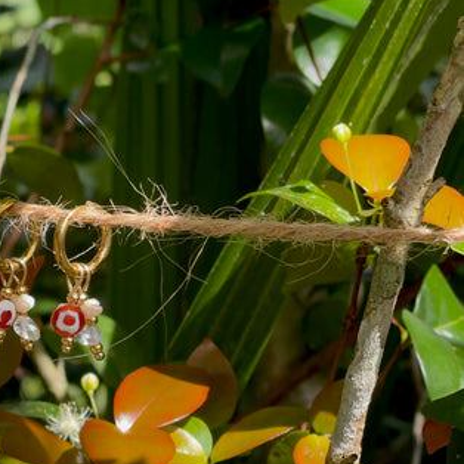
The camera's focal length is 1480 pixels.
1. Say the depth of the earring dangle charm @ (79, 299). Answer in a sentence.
The range from the camera to the earring dangle charm @ (79, 299) is 369 millimeters.
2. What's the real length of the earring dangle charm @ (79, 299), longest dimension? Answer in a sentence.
Measured end to end, the earring dangle charm @ (79, 299) is approximately 34 millimeters.
